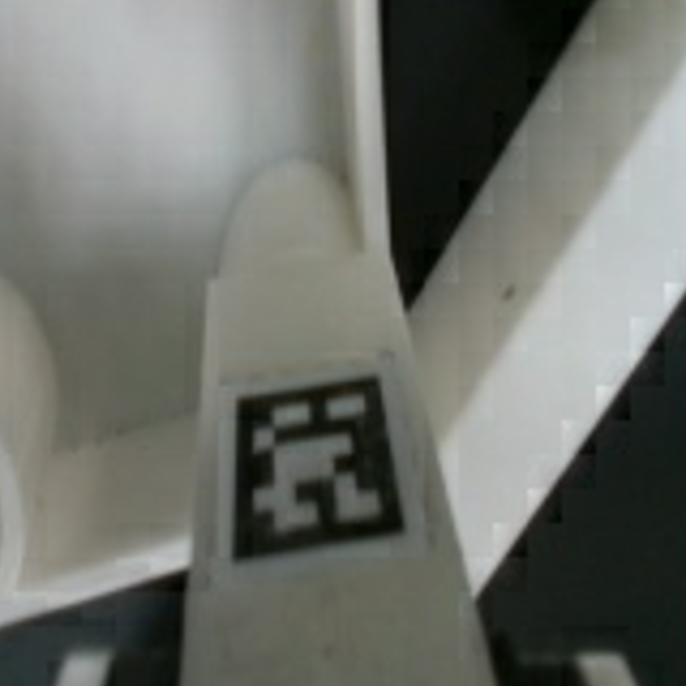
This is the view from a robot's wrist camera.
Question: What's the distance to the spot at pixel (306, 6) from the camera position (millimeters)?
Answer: Around 130 mm.

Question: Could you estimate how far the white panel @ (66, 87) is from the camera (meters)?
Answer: Roughly 0.128 m from the viewpoint.

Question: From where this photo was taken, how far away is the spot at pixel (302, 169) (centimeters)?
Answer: 13.5 cm from the camera.

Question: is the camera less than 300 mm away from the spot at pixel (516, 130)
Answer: yep

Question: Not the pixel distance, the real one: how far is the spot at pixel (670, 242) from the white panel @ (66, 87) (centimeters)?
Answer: Estimated: 11.1 cm.

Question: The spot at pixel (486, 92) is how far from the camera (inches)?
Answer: 5.5 in.

